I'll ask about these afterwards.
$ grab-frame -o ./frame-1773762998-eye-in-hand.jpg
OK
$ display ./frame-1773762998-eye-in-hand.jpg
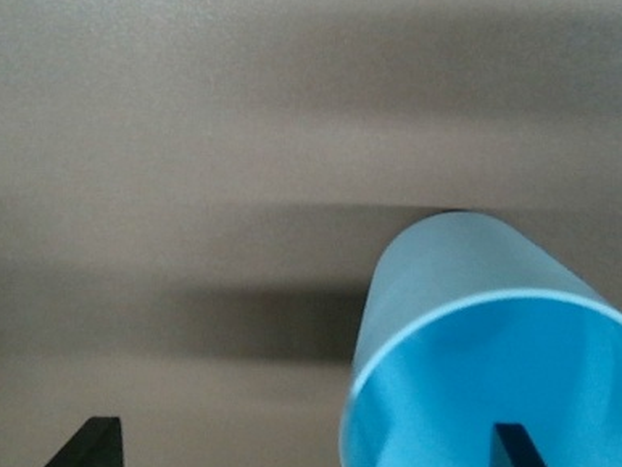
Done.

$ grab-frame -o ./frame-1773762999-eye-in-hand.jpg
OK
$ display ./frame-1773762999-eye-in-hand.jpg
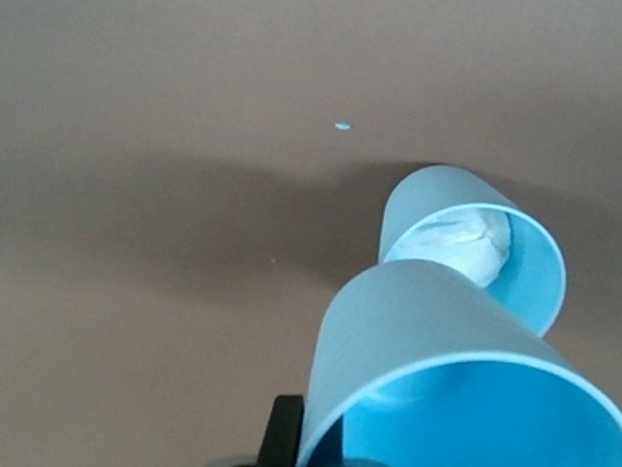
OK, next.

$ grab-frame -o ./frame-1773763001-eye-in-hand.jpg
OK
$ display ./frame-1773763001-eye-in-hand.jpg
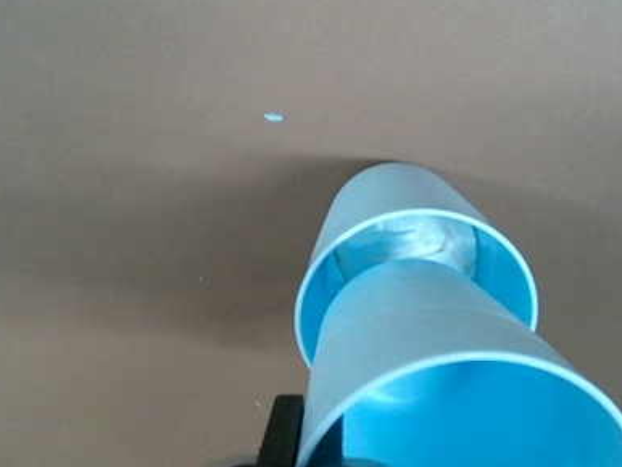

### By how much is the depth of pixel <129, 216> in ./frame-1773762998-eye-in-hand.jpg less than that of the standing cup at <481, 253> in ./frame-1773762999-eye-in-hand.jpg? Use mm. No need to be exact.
74

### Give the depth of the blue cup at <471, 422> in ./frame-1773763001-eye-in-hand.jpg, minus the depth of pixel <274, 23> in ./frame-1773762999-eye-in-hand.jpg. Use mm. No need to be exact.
-92

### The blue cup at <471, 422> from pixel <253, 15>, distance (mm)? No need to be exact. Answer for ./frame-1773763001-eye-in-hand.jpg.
165

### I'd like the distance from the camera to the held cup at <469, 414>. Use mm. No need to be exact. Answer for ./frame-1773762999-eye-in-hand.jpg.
211

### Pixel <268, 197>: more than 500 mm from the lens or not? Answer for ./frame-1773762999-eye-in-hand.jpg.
no

